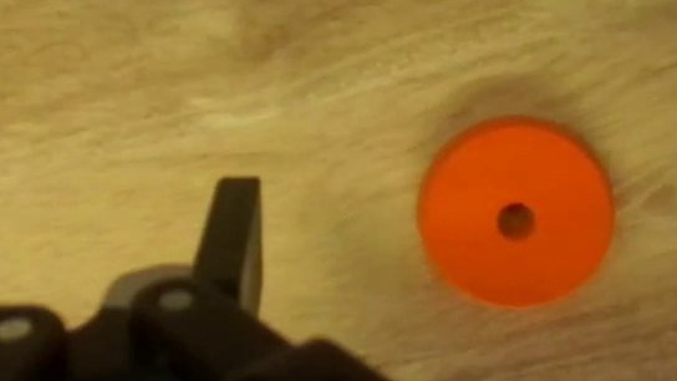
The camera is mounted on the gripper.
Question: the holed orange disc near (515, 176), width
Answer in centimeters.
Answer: 3.7

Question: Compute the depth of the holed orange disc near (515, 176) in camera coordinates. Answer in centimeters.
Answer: 17.4

